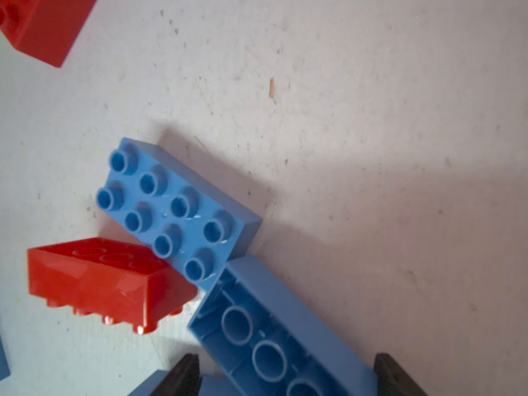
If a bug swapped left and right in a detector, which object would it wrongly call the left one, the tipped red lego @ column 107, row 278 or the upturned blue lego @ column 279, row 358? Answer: the upturned blue lego
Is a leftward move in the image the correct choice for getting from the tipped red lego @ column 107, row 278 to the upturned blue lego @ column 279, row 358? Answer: no
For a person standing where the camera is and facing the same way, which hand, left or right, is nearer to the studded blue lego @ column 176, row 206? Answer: left
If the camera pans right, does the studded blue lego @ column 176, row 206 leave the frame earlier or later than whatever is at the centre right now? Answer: earlier
